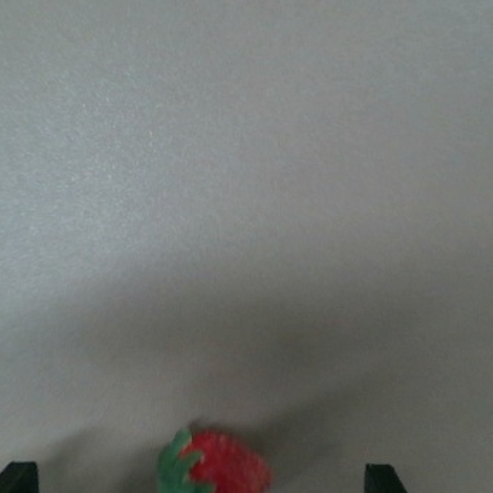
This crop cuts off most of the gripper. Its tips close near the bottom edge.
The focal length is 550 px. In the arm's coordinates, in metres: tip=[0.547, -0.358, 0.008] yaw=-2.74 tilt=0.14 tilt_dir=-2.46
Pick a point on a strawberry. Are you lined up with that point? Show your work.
Strawberry: at (212, 478)
Spot straight below the gripper: (202, 475)
Gap right in the image ~ 0.004 m
Gap up in the image ~ -0.002 m
Image right, in the arm's axes = (cos(yaw), sin(yaw)) = (cos(-2.74), sin(-2.74)) = (-0.920, -0.391)
Image up, in the arm's axes = (-sin(yaw), cos(yaw)) = (0.391, -0.920)
Move = gap right * image right + gap up * image up = 0.004 * (-0.920, -0.391) + (-0.002) * (0.391, -0.920) = (-0.004, 0.000) m
Target = tip + move = (0.547, -0.358) + (-0.004, 0.000) = (0.543, -0.358) m
Length of the move = sqrt((-0.004)**2 + 0.000**2) = 0.004 m
Lined up (within 0.02 m)? 0.004 < 0.02, so yes
